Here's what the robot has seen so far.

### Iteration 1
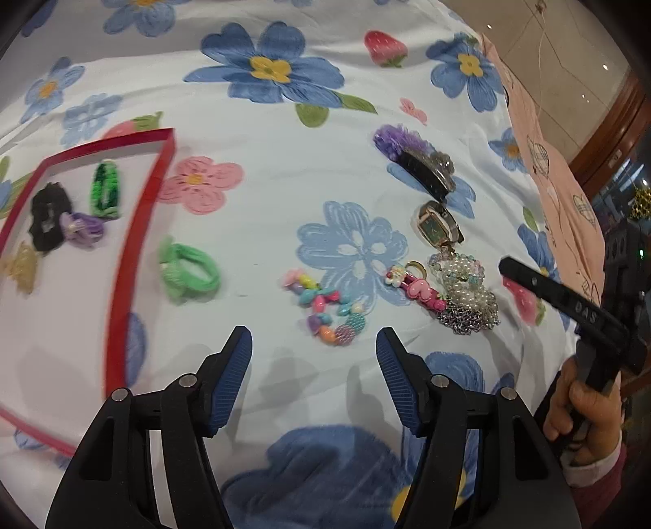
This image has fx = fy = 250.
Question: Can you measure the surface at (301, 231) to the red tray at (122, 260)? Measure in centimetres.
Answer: 14 centimeters

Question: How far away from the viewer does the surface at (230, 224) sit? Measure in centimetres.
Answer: 19 centimeters

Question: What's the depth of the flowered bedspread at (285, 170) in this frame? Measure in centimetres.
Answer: 24 centimeters


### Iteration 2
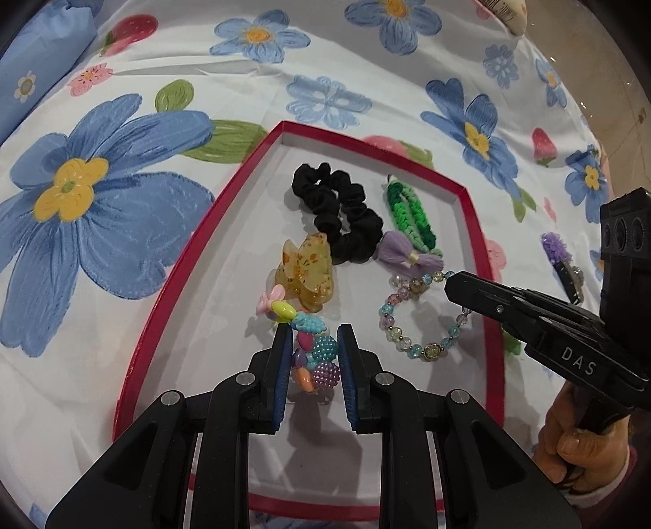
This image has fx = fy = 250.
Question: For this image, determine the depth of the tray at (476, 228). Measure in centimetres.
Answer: 20 centimeters

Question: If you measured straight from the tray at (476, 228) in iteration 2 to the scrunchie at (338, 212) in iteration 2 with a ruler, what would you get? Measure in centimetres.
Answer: 14 centimeters

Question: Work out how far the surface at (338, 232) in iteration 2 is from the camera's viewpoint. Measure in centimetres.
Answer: 17 centimeters


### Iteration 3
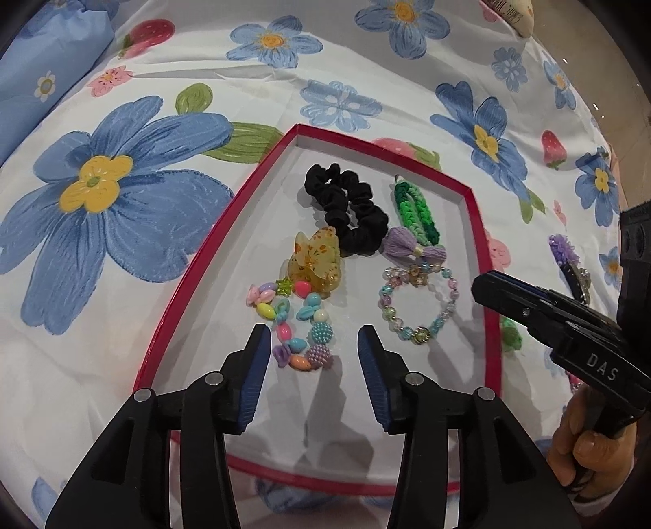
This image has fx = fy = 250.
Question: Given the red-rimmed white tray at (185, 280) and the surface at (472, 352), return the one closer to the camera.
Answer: The red-rimmed white tray at (185, 280)

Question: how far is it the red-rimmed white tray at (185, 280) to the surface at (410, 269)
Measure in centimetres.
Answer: 16 centimeters

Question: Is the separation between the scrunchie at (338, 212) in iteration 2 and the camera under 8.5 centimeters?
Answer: Nope

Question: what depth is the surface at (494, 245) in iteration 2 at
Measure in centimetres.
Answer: 24 centimeters

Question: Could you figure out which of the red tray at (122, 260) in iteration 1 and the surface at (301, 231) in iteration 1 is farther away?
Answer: The surface at (301, 231) in iteration 1

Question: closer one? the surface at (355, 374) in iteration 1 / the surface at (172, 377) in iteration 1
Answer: The surface at (172, 377) in iteration 1

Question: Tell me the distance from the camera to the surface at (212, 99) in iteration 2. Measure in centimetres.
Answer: 22 centimeters

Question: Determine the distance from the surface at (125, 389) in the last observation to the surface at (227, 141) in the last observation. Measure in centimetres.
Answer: 22 centimeters

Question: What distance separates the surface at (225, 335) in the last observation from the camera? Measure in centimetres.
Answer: 14 centimeters

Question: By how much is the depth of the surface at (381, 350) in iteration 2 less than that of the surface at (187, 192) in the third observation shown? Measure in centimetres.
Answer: 3 centimeters

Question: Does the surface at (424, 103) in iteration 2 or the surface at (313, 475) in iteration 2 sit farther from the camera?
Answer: The surface at (424, 103) in iteration 2

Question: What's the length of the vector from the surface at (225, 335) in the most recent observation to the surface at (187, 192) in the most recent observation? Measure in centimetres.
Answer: 12 centimeters

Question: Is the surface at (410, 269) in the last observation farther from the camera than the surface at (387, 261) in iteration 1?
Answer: Nope

